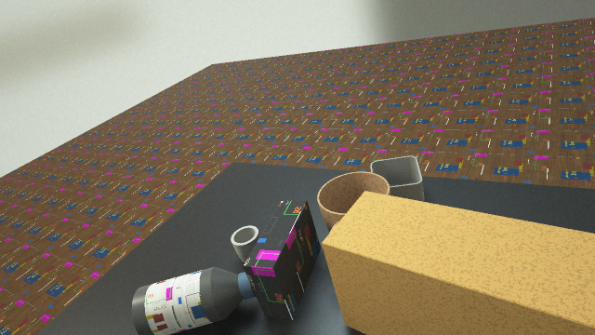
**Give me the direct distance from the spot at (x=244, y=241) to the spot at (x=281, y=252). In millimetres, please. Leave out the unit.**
150

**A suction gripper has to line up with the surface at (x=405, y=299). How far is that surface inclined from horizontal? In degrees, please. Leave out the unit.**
90

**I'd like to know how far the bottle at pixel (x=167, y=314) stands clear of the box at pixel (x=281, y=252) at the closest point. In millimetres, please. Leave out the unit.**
8

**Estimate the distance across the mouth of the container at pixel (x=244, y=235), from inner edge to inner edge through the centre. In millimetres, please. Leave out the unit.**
31

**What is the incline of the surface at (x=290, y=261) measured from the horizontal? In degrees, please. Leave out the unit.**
90

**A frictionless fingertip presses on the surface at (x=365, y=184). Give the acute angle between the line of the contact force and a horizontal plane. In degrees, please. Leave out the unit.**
3

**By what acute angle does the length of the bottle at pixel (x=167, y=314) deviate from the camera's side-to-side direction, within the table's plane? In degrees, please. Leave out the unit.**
7

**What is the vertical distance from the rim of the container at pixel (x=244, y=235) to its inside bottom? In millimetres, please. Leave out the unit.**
30

